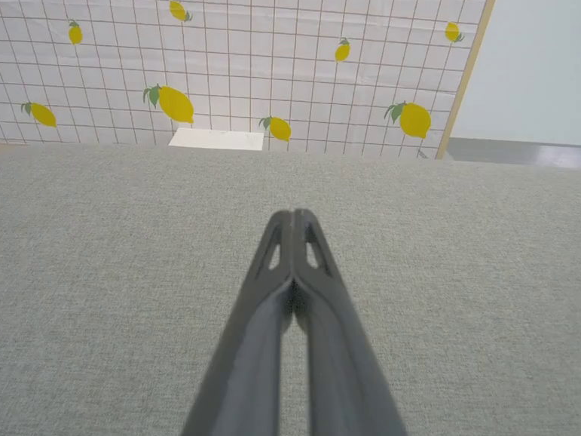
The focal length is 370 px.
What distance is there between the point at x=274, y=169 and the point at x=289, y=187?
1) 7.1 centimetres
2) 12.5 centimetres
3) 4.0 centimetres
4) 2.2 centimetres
3)

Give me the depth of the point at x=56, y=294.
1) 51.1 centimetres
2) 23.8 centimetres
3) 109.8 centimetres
2)

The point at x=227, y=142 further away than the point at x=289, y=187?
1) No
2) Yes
2)

